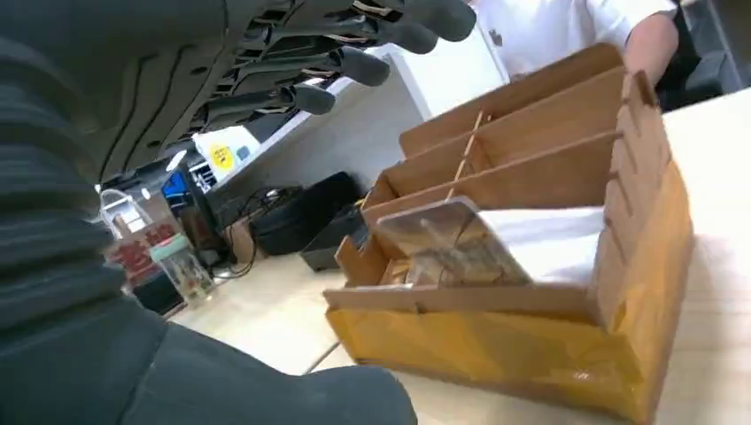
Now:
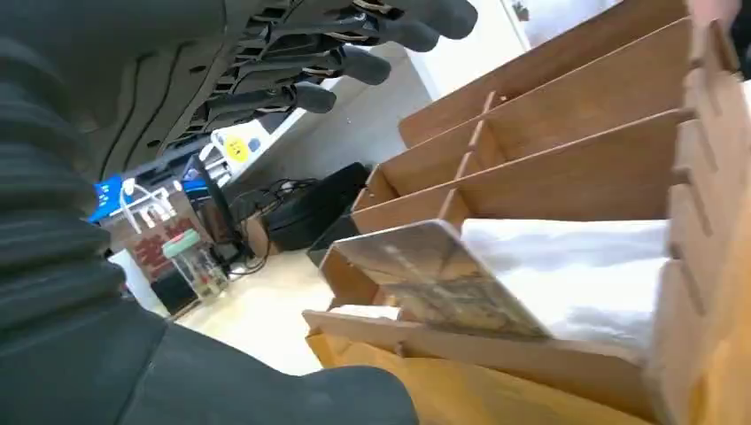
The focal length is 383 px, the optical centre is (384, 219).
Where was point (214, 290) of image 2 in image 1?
[200, 294]
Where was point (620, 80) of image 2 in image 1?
[576, 109]
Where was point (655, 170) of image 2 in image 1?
[599, 173]
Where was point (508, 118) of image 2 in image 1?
[493, 134]
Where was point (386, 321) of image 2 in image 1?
[402, 289]
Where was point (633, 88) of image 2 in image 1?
[586, 115]
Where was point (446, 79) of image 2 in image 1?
[434, 98]
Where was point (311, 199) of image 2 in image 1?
[300, 205]
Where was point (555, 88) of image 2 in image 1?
[530, 112]
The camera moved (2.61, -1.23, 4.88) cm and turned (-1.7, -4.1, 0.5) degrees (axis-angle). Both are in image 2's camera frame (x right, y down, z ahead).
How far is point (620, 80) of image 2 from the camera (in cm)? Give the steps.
Same point in image 1: (576, 109)
Lens distortion: small
Corrected for the turn = (576, 109) rotated by (1.7, 4.1, -0.5) degrees = (613, 90)
Disparity in y = 90 - 80 = 10 px
Pixels from centre = 90 - 219 = -129 px
Depth = (focal length * move down - pixels from centre * move ahead) / disparity = (383 * (-1.23) - (-129) * 4.88) / 10 = (-471.09 - (-629.52)) / 10 = 158.43 / 10 = 15.8 cm
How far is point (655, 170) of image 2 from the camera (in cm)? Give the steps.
Same point in image 1: (599, 173)
Lens distortion: small
Corrected for the turn = (599, 173) rotated by (1.7, 4.1, -0.5) degrees = (637, 157)
Disparity in x = 637 - 655 = -18 px
Pixels from centre = 637 - 384 = 253 px
Depth = (focal length * move right - pixels from centre * move ahead) / disparity = (383 * 2.61 - 253 * 4.88) / (-18) = (999.63 - 1234.64) / (-18) = -235.01 / (-18) = 13.1 cm
